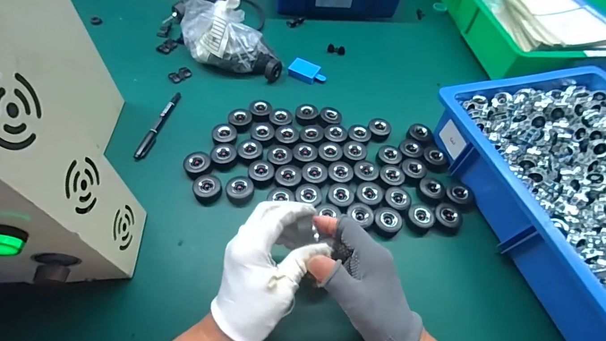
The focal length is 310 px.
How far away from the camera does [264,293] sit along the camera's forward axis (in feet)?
0.900

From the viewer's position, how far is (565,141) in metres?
0.429

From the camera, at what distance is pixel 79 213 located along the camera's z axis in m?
0.260

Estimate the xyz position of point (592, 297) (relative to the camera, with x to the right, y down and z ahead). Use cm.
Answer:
(27.7, 12.2, 29.6)

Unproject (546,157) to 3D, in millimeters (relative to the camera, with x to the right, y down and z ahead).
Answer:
(344, -19, 438)

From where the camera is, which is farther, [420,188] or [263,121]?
[263,121]

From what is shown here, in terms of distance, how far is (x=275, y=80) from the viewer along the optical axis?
56.7 centimetres

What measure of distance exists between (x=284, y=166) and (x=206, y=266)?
0.170 m

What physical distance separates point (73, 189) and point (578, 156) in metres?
0.611

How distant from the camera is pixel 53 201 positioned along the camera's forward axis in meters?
0.229

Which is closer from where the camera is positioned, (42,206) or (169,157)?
(42,206)

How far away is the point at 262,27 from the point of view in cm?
64.9

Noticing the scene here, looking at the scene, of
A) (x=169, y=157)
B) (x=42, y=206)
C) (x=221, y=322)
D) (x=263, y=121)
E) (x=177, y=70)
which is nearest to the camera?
(x=42, y=206)

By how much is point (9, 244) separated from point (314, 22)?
0.637 metres

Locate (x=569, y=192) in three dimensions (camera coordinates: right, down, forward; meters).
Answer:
(0.355, 0.029, 0.412)

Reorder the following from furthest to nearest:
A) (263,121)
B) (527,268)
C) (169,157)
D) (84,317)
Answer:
(263,121), (169,157), (527,268), (84,317)

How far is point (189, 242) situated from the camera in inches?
15.33

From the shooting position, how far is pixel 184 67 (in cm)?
55.5

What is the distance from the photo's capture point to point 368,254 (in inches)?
11.93

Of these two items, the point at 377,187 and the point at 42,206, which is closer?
the point at 42,206

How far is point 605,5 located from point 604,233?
23.84 inches

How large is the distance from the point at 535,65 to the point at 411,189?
0.348 meters

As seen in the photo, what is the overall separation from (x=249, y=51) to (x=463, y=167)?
0.400m
